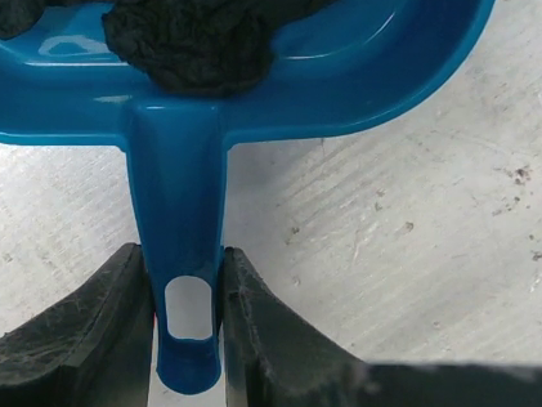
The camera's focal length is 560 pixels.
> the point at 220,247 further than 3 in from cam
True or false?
True
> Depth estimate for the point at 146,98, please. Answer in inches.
5 in
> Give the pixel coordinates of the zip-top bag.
Not in this picture
